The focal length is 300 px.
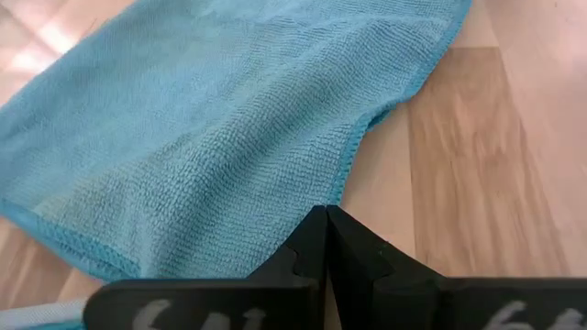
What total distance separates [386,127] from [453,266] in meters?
0.061

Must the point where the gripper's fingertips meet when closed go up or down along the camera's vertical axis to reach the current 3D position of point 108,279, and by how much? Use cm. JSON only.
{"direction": "down", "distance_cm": 2.1}

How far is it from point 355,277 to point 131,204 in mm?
89

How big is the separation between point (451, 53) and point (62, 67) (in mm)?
200

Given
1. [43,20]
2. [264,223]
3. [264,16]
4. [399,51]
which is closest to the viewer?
[264,223]

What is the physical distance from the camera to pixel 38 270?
0.114 m

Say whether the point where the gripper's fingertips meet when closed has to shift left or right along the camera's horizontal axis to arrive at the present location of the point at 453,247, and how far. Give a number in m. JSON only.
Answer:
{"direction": "right", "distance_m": 0.046}

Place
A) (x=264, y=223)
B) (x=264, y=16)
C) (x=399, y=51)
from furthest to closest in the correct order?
(x=264, y=16), (x=399, y=51), (x=264, y=223)

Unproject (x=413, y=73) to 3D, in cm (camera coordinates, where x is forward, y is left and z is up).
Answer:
(13.7, -5.4, 4.4)

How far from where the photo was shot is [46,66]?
0.174 meters

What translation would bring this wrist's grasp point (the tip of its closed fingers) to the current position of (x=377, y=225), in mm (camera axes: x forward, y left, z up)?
(1, -20, -3)

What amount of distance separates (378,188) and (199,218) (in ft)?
0.228

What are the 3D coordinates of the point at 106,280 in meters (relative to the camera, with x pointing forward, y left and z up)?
(0.106, 0.068, -0.040)

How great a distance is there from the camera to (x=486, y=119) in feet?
0.423

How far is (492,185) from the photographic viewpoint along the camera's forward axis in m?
0.114

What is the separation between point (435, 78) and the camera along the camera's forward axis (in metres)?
0.142

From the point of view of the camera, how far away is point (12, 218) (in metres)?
0.118

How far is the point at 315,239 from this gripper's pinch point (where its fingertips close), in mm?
33

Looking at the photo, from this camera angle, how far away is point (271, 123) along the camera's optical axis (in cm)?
12.3

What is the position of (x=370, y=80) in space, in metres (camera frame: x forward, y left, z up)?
(0.136, -0.034, 0.040)

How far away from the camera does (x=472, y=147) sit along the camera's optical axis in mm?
123

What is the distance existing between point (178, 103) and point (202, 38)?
4.6 cm

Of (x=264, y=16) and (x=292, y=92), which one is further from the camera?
(x=264, y=16)

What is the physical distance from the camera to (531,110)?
0.129 metres

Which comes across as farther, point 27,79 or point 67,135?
point 27,79

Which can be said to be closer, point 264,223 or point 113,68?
point 264,223

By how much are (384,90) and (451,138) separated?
1.41 inches
